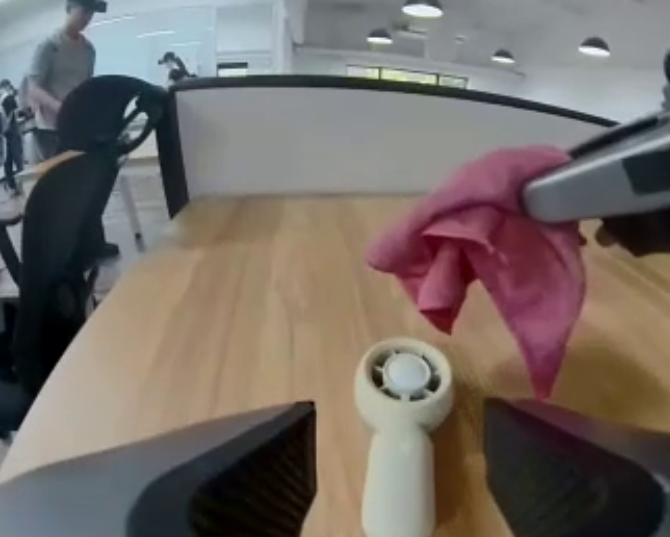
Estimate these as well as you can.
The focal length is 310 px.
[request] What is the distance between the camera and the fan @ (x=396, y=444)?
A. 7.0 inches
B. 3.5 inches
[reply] A
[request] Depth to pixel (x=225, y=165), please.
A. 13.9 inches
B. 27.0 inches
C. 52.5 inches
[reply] B
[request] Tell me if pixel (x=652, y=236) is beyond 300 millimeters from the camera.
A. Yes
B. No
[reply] B
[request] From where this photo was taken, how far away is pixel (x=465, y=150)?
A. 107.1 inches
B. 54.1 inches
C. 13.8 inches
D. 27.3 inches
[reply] D
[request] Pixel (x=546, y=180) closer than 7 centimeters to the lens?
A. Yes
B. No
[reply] B
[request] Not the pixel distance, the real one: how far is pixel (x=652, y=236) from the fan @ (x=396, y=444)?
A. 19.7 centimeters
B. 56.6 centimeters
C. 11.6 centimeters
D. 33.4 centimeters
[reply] A
